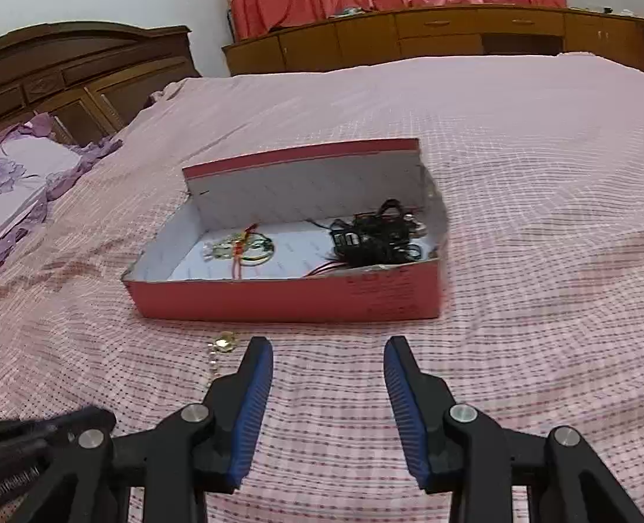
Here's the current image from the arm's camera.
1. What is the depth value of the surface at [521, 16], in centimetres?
It's roughly 162 cm from the lens.
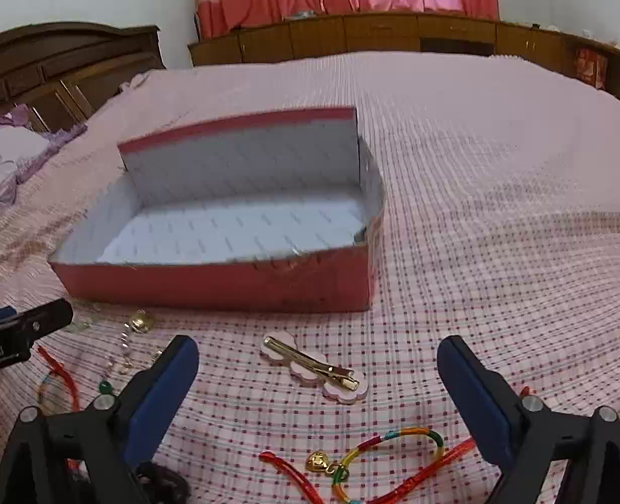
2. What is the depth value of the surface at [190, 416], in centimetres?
It's roughly 14 cm from the lens.
